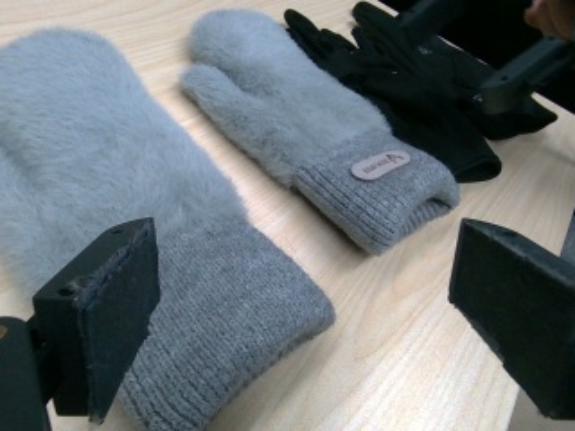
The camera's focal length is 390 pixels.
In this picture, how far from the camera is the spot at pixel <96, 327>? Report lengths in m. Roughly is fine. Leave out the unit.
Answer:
0.07
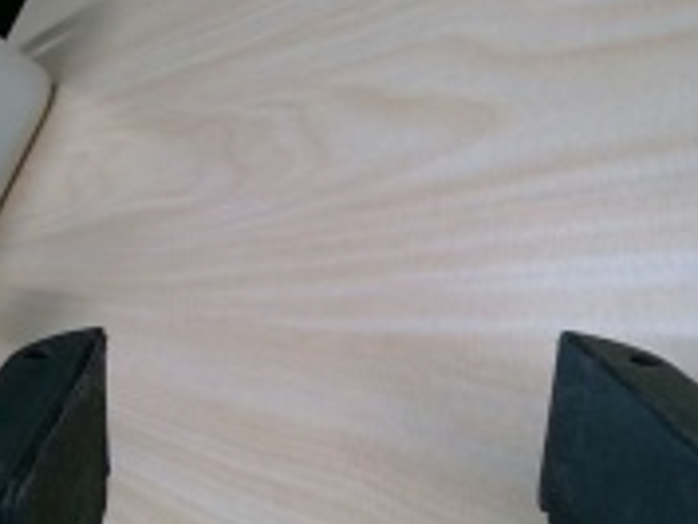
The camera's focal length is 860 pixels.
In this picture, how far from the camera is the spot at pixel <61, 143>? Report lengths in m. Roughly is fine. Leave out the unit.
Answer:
0.43
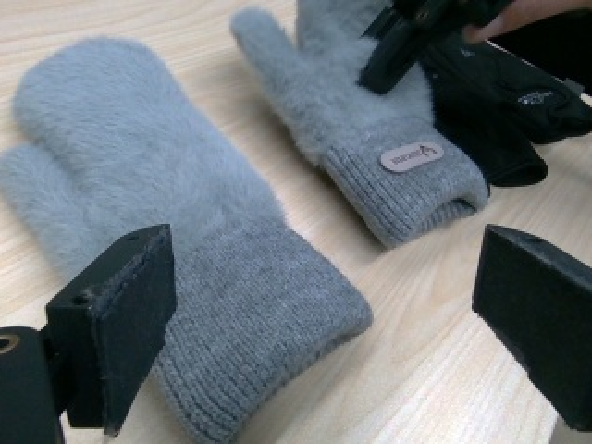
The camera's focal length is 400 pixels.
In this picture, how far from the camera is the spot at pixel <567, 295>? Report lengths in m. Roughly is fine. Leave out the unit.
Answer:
0.07
